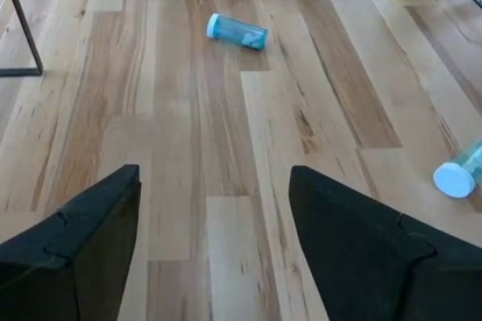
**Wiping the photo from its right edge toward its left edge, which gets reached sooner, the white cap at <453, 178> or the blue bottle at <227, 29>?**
the white cap

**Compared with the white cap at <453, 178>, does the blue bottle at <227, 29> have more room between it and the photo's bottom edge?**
yes

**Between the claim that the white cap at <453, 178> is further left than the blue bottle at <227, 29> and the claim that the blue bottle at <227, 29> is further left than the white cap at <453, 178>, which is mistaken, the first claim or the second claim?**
the first claim

